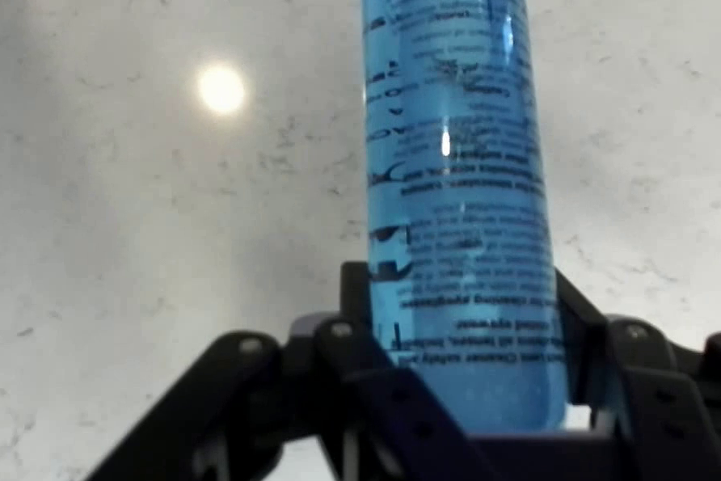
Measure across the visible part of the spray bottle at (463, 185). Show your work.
Physical size ≈ 4.3 cm
Opposite edges: (367, 195), (543, 177)
Size in pixels = √((543 - 367)² + (195 - 177)²) = 177 px
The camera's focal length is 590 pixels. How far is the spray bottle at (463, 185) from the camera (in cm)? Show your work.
Distance from the camera = focal length · physical size / size in pixels = 590 · 4.3 / 177 = 14.3 cm
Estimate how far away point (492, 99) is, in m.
0.14
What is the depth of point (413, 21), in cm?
14.8
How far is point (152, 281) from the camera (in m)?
0.22
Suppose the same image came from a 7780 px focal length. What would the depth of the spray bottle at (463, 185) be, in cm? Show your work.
Distance from the camera = focal length · physical size / size in pixels = 7780 · 4.3 / 177 = 189.0 cm
